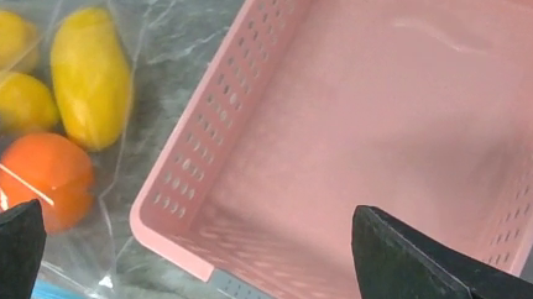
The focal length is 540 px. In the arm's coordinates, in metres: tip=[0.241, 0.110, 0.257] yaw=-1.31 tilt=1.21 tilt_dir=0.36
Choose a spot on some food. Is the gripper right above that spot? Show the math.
Food: pixel (87, 57)
Going straight down, the gripper lands at: (301, 284)
Offset right in the picture ≈ -0.151 m
Offset up in the picture ≈ 0.171 m
Picture right, in the arm's axes = (cos(yaw), sin(yaw)) = (cos(-1.31), sin(-1.31)) = (0.258, -0.966)
Picture up, in the arm's axes = (-sin(yaw), cos(yaw)) = (0.966, 0.258)
Move = offset right · picture right + offset up · picture up = -0.151 · (0.258, -0.966) + 0.171 · (0.966, 0.258) = (0.126, 0.190) m
Goal = tip + move = (0.241, 0.110) + (0.126, 0.190) = (0.367, 0.300) m
Length of the move = √(0.126² + 0.190²) = 0.228 m
Lined up (within 0.02 m)? 0.228 ≥ 0.02, so no
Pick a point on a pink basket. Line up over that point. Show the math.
Pink basket: pixel (396, 89)
Going straight down, the gripper lands at: (301, 284)
Offset right in the picture ≈ 0.078 m
Offset up in the picture ≈ 0.140 m
Picture right, in the arm's axes = (cos(yaw), sin(yaw)) = (cos(-1.31), sin(-1.31)) = (0.258, -0.966)
Picture up, in the arm's axes = (-sin(yaw), cos(yaw)) = (0.966, 0.258)
Move = offset right · picture right + offset up · picture up = 0.078 · (0.258, -0.966) + 0.140 · (0.966, 0.258) = (0.155, -0.039) m
Goal = tip + move = (0.241, 0.110) + (0.155, -0.039) = (0.396, 0.071) m
Length of the move = √(0.155² + (-0.039)²) = 0.160 m
Already lined up (within 0.02 m)? 0.160 ≥ 0.02, so no
